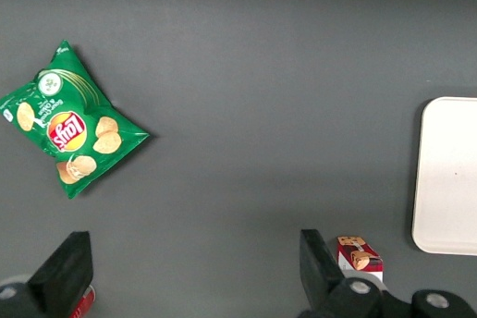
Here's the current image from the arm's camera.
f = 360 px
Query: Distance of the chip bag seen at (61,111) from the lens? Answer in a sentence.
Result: I'd say 52.7 centimetres.
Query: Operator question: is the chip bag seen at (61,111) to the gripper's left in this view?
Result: yep
